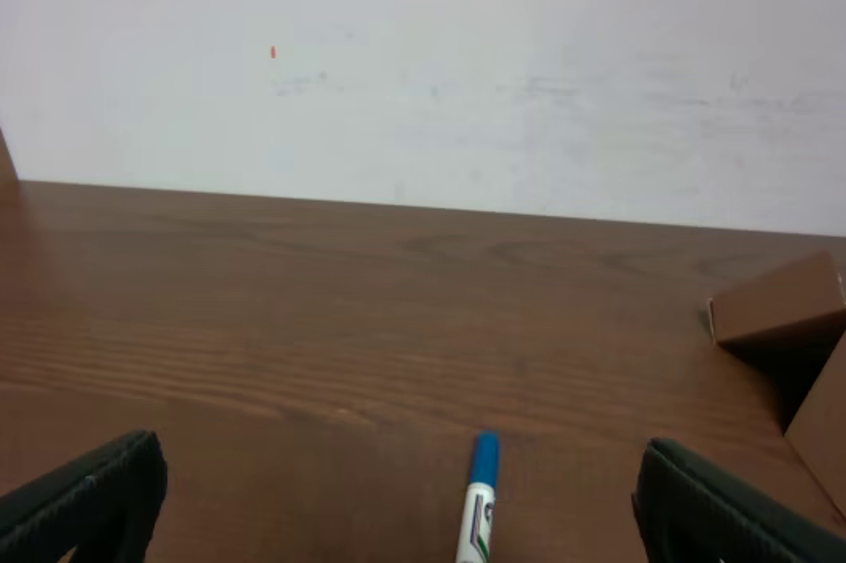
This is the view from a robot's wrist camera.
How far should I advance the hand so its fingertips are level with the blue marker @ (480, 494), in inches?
4.7 inches
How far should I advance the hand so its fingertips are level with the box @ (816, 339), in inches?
8.1 inches
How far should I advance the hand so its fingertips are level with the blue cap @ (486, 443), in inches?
6.3 inches
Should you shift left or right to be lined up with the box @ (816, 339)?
right
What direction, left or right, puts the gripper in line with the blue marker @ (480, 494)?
right
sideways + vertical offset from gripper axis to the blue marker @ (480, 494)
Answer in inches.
1.7 inches right, then 5.7 inches down
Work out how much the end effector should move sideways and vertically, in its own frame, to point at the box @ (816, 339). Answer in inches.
10.6 inches right, then 4.2 inches down
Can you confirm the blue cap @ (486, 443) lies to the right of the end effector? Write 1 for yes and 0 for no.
1
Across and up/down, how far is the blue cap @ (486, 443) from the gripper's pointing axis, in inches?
2.1 inches right, then 5.9 inches down
